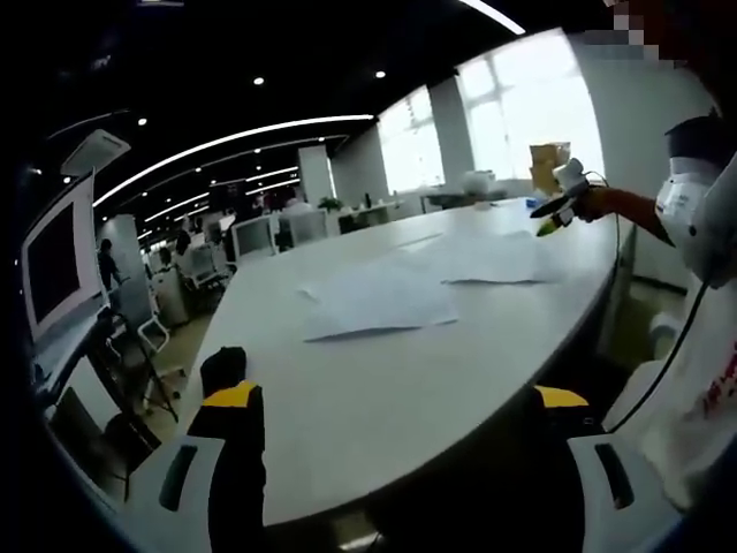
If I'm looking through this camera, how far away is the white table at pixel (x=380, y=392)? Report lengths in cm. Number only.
21.0
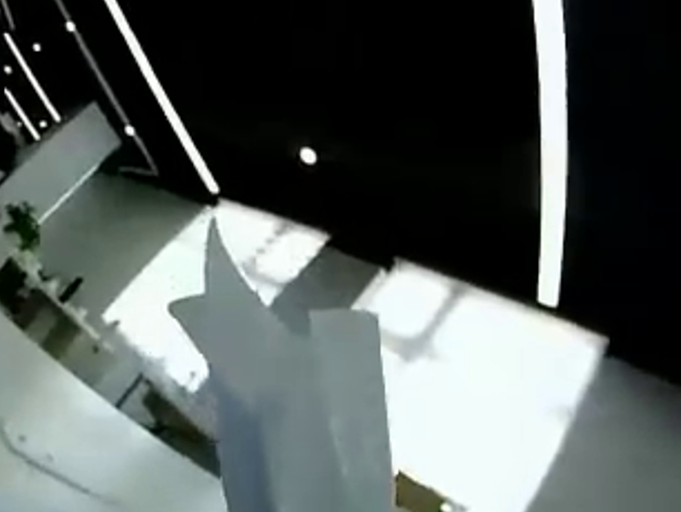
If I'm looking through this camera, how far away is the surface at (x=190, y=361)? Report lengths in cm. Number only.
357.6
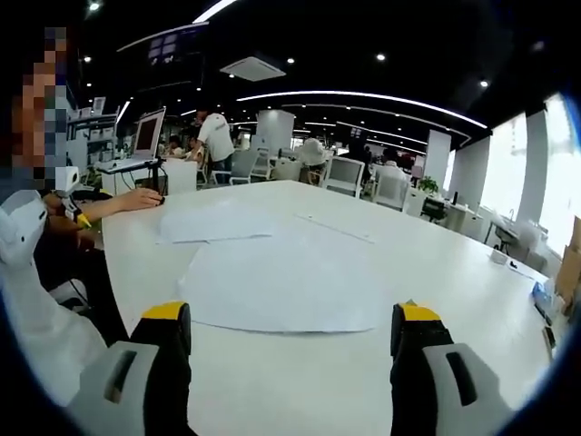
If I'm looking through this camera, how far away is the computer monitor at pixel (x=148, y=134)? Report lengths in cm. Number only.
68.3
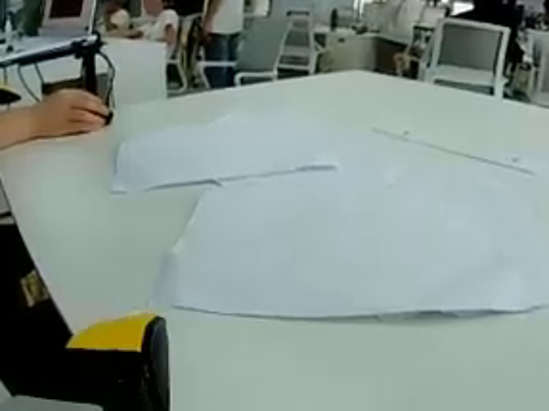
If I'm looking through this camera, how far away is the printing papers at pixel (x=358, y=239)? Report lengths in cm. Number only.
37.0
